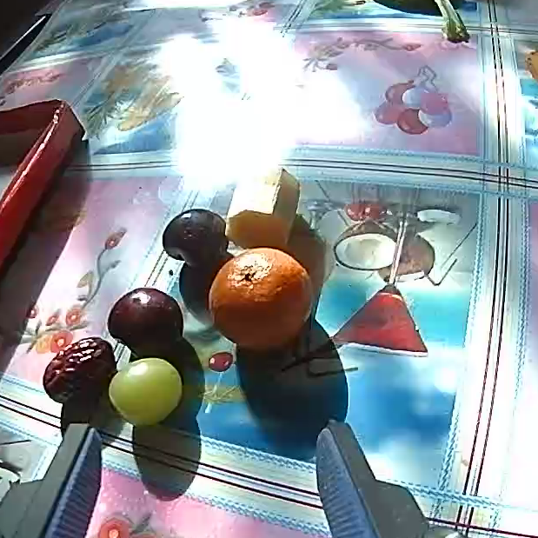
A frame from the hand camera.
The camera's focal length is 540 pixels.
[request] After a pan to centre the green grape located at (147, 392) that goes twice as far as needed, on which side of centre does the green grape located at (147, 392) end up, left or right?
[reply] right
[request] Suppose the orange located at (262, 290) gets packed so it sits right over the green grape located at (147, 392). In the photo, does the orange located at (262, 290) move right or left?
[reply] left
